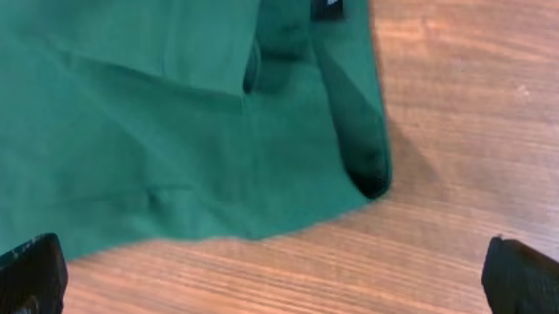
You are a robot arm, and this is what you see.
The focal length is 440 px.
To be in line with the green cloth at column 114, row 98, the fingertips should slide 8.1 cm to the left.
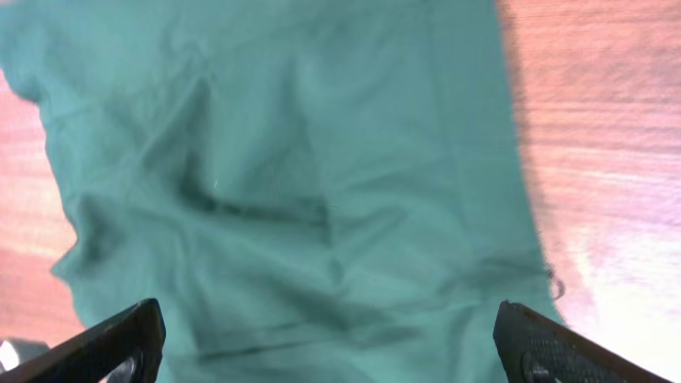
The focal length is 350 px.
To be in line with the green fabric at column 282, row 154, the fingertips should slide 4.6 cm to the left.
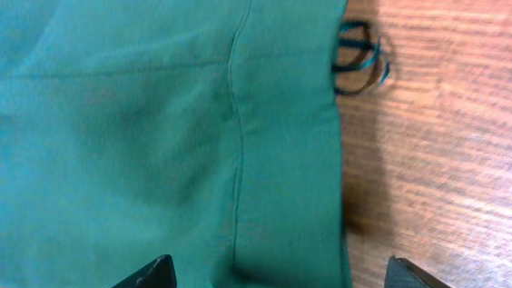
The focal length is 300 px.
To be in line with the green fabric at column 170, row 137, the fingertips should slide 5.6 cm to the left.
